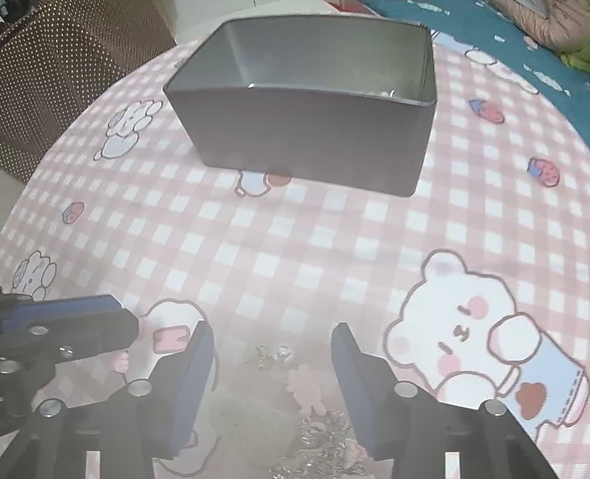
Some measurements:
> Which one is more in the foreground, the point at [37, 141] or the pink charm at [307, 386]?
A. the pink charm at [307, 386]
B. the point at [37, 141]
A. the pink charm at [307, 386]
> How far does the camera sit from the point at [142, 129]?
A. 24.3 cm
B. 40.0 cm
A. 24.3 cm
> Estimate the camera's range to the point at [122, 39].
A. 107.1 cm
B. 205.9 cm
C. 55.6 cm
C. 55.6 cm
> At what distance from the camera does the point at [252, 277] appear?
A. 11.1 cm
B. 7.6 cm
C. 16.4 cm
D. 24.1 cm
C. 16.4 cm
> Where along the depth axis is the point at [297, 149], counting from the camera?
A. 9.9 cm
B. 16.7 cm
B. 16.7 cm
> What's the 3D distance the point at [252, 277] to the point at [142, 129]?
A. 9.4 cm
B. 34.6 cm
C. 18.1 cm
C. 18.1 cm
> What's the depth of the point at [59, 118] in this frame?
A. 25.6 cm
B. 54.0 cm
B. 54.0 cm
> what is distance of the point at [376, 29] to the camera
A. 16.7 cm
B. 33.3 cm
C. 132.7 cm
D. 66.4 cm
A. 16.7 cm
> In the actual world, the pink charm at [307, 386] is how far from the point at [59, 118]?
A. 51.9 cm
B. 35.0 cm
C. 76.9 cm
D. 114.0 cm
C. 76.9 cm
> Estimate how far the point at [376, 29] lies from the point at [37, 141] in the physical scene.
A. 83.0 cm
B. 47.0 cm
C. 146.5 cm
A. 83.0 cm
